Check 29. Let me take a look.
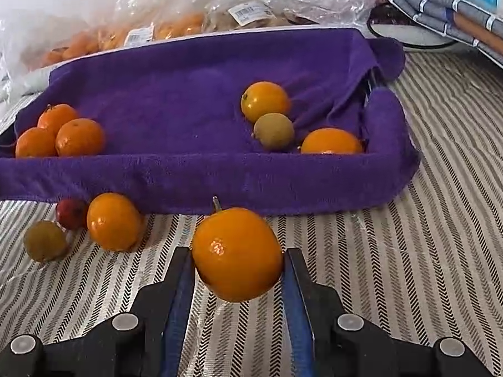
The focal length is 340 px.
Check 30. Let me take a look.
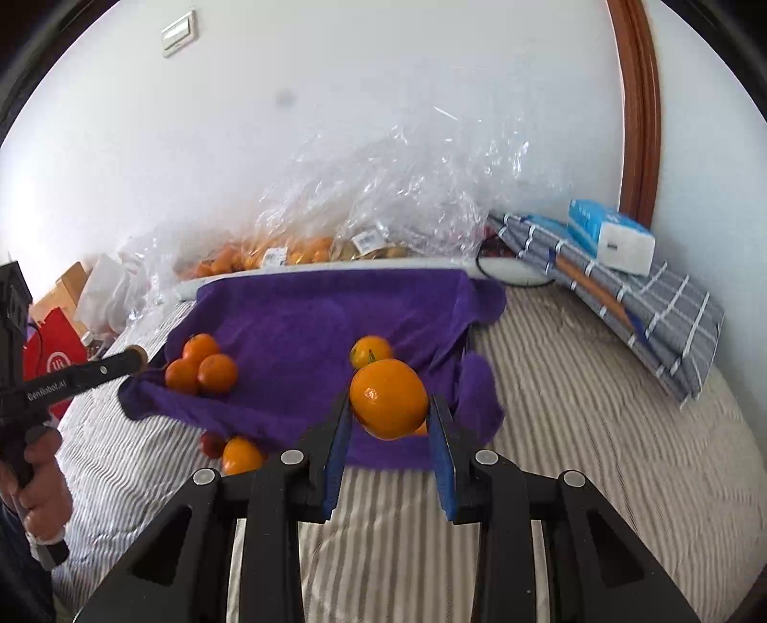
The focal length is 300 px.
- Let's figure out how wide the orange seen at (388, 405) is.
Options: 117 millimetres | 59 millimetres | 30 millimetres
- 30 millimetres
